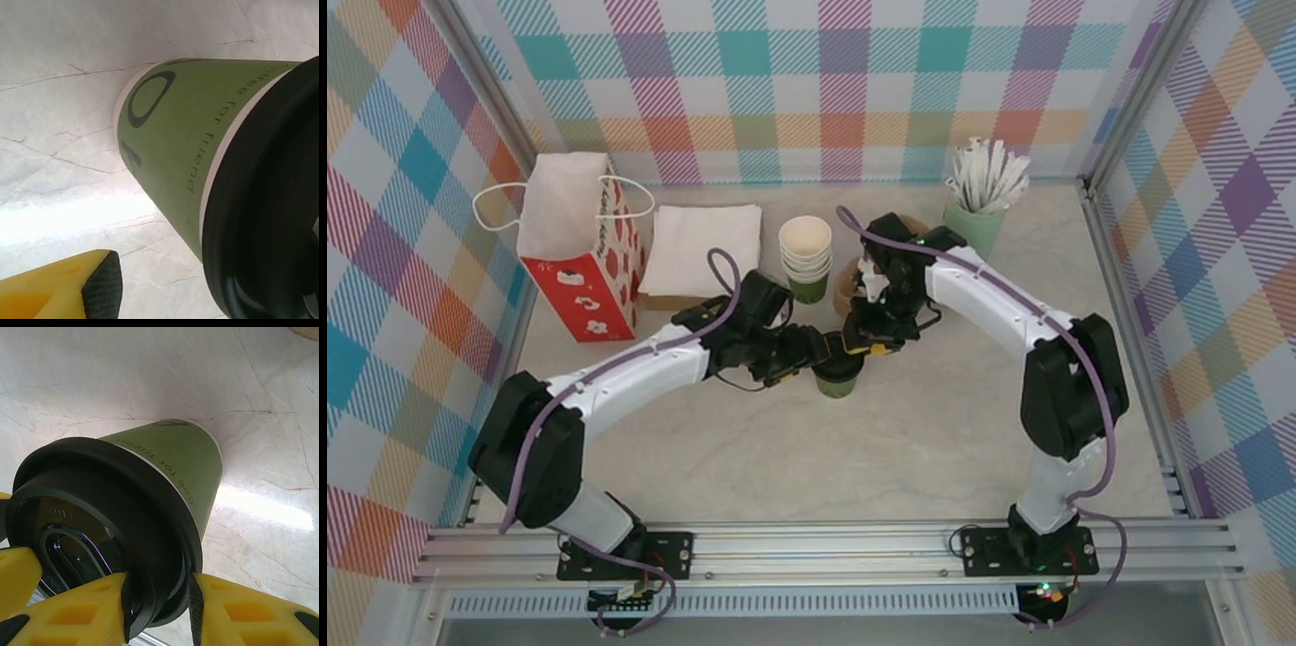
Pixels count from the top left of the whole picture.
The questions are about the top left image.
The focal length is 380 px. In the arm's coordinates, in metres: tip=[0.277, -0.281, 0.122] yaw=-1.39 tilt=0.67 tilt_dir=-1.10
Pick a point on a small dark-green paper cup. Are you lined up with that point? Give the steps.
Small dark-green paper cup: at (192, 125)
Where the gripper would land, going straight down: (217, 269)
Gap right in the picture ≈ 0.011 m, ignoring height (the point only appears left of the landing spot because of the viewpoint)
Gap up in the picture ≈ 0.029 m
Picture right, in the arm's axes = (cos(yaw), sin(yaw)) = (cos(-1.39), sin(-1.39)) = (0.180, -0.984)
Picture up, in the arm's axes = (-sin(yaw), cos(yaw)) = (0.984, 0.180)
Move = gap right × picture right + gap up × picture up = 0.011 × (0.180, -0.984) + 0.029 × (0.984, 0.180) = (0.031, -0.006) m
Goal = tip + move = (0.277, -0.281) + (0.031, -0.006) = (0.308, -0.287) m
Length of the move = √(0.031² + (-0.006)²) = 0.032 m
Lined up (within 0.02 m)? 0.032 ≥ 0.02, so no
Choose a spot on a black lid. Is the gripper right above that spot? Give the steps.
Black lid: at (297, 183)
Where the gripper would land, going straight down: (217, 269)
Gap right in the picture ≈ 0.013 m
Gap up in the picture ≈ 0.024 m
Picture right, in the arm's axes = (cos(yaw), sin(yaw)) = (cos(-1.39), sin(-1.39)) = (0.180, -0.984)
Picture up, in the arm's axes = (-sin(yaw), cos(yaw)) = (0.984, 0.180)
Move = gap right × picture right + gap up × picture up = 0.013 × (0.180, -0.984) + 0.024 × (0.984, 0.180) = (0.026, -0.008) m
Goal = tip + move = (0.277, -0.281) + (0.026, -0.008) = (0.303, -0.289) m
Length of the move = √(0.026² + (-0.008)²) = 0.027 m
Lined up (within 0.02 m)? 0.027 ≥ 0.02, so no
